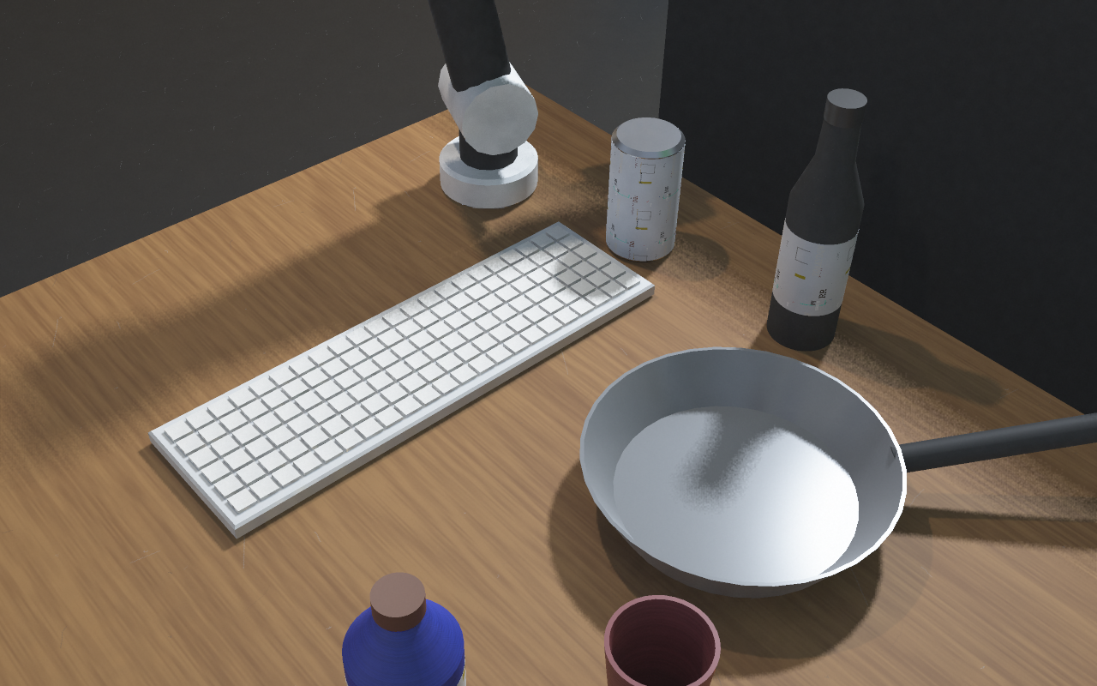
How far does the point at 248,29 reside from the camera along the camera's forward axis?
108.95 inches

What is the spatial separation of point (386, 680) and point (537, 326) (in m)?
0.439

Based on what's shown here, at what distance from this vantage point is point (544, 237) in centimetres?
114.0

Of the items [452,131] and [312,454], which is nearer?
[312,454]

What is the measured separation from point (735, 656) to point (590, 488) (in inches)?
6.03

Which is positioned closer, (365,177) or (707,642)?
(707,642)

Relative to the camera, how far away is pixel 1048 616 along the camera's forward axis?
33.25 inches

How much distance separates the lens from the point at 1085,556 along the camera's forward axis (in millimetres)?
885

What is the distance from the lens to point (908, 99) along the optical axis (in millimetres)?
1312

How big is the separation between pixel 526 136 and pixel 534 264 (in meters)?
0.139

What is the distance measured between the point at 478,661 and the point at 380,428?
219 mm

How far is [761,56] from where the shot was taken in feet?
4.746

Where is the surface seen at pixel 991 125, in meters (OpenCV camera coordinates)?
(0.457, -0.224, 1.248)

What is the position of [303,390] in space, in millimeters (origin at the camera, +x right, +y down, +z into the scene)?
(-198, 38, 979)

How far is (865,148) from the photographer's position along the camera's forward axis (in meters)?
1.388

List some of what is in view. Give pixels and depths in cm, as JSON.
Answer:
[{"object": "pan", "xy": [764, 467], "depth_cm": 94.1}, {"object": "can", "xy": [644, 189], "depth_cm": 108.1}]

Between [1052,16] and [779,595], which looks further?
[1052,16]

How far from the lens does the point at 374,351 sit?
3.333 ft
